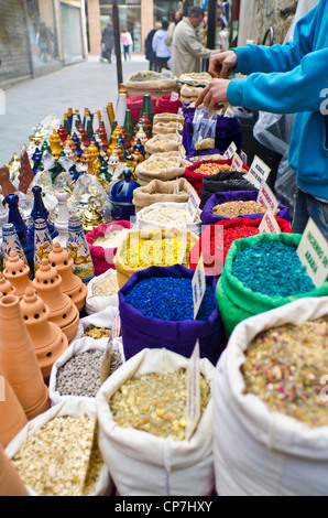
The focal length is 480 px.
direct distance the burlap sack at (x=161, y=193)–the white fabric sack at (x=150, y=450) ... 127.5 cm.
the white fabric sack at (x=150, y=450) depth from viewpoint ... 89.7 cm.
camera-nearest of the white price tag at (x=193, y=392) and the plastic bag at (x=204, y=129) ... The white price tag.
